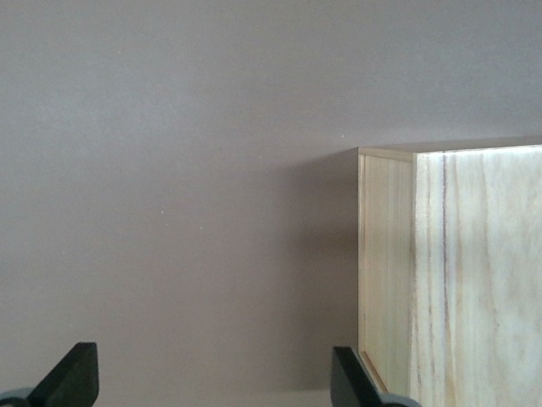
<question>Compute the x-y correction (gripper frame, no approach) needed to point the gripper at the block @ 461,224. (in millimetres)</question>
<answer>Right by 240 millimetres, up by 35 millimetres</answer>
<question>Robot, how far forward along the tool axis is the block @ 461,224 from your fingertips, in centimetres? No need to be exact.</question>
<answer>25 centimetres</answer>
